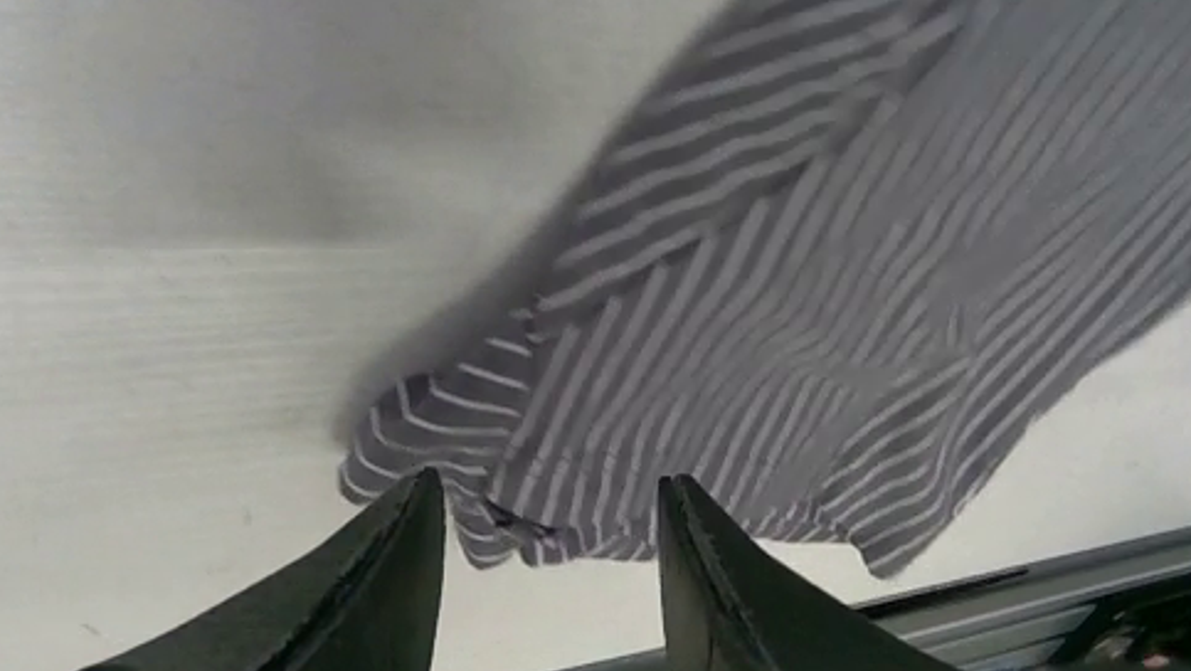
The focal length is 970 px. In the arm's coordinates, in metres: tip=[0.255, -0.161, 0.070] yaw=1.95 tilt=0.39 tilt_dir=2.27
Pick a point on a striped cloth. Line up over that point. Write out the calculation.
Striped cloth: pixel (1054, 57)
Going straight down, the gripper lands at: (457, 273)
Offset right in the image ≈ 0.128 m
Offset up in the image ≈ 0.025 m
Image right, in the arm's axes = (cos(yaw), sin(yaw)) = (cos(1.95), sin(1.95)) = (-0.370, 0.929)
Image up, in the arm's axes = (-sin(yaw), cos(yaw)) = (-0.929, -0.370)
Move = offset right · image right + offset up · image up = 0.128 · (-0.370, 0.929) + 0.025 · (-0.929, -0.370) = (-0.071, 0.110) m
Goal = tip + move = (0.255, -0.161) + (-0.071, 0.110) = (0.184, -0.051) m
Length of the move = √((-0.071)² + 0.110²) = 0.131 m
Lined up to begin with (within 0.02 m)? 0.131 ≥ 0.02, so no
